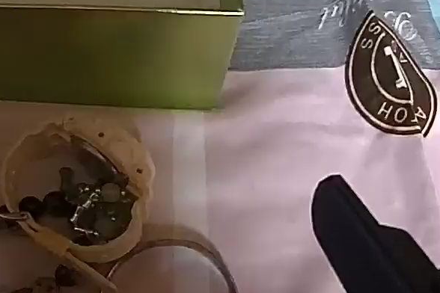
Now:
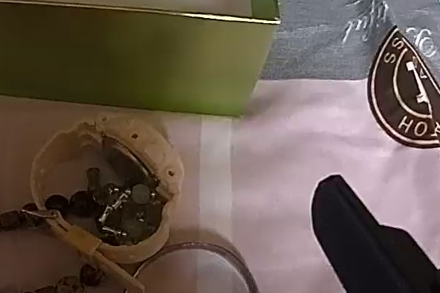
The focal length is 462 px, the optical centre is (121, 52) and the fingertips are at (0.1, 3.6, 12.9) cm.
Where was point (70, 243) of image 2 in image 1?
[42, 244]
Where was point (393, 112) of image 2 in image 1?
[372, 98]
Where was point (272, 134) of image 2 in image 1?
[246, 126]
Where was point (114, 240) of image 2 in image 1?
[86, 240]
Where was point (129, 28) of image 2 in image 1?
[95, 26]
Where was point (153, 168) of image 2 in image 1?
[121, 166]
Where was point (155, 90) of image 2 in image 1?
[125, 87]
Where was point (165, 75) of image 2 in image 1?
[133, 71]
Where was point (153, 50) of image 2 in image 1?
[120, 47]
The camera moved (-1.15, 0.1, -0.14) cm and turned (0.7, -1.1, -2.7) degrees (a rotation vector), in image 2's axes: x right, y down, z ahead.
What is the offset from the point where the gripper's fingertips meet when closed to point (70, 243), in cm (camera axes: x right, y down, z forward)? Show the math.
In image 1: (42, 244)
Lens distortion: too large to triangulate
Depth by eye ≈ 17.2 cm
Right of the camera ≈ -2.0 cm
Down from the camera ≈ 7.6 cm
Offset = (right, down, depth) − fingertips = (-2.0, 7.6, 17.2) − (0.1, 3.6, 12.9) = (-2.1, 4.0, 4.3) cm
Would closing now pinch that exact spot? no
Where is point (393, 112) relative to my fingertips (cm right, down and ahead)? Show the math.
In image 1: (372, 98)
Lens distortion: too large to triangulate
Depth by eye ≈ 22.1 cm
Right of the camera ≈ 15.0 cm
Down from the camera ≈ 3.3 cm
Offset = (right, down, depth) − fingertips = (15.0, 3.3, 22.1) − (0.1, 3.6, 12.9) = (14.9, -0.3, 9.2) cm
Would closing now pinch that exact spot? no
